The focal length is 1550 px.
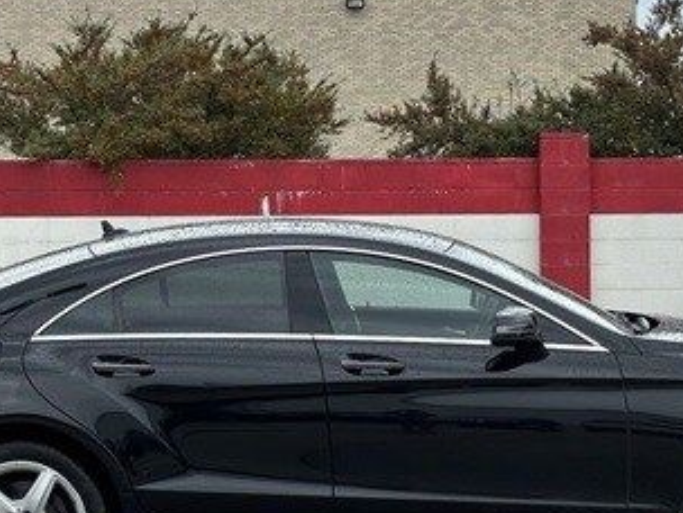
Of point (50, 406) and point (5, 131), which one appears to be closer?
point (50, 406)

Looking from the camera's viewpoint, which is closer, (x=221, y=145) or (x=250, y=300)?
(x=250, y=300)

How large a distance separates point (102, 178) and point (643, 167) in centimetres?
506

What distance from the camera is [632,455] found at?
612 centimetres

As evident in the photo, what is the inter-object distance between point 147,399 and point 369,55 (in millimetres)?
31510

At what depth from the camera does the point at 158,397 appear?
20.1 feet

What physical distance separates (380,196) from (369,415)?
27.4 feet

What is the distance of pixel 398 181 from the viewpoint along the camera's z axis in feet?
47.2

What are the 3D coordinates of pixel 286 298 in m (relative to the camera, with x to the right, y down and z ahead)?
(-0.22, 0.17, 6.33)

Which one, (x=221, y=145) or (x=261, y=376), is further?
(x=221, y=145)

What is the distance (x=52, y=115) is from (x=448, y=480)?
9.60 meters

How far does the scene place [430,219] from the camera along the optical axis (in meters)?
14.4

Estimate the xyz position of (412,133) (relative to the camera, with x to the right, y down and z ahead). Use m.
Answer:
(0.81, -1.40, 17.64)

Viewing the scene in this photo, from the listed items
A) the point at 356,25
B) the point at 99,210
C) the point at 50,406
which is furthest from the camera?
the point at 356,25

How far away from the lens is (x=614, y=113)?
16.0 metres

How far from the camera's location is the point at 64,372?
20.2 ft

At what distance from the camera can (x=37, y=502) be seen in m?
6.10

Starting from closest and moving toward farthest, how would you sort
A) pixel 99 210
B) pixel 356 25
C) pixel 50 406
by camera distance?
1. pixel 50 406
2. pixel 99 210
3. pixel 356 25

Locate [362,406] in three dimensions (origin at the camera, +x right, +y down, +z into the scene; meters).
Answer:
(0.08, 0.59, 6.13)

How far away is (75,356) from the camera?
6.21 meters

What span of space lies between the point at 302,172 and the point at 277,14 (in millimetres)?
23542

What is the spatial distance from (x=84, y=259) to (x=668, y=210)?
9.19 metres

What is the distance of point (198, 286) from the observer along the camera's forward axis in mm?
6363
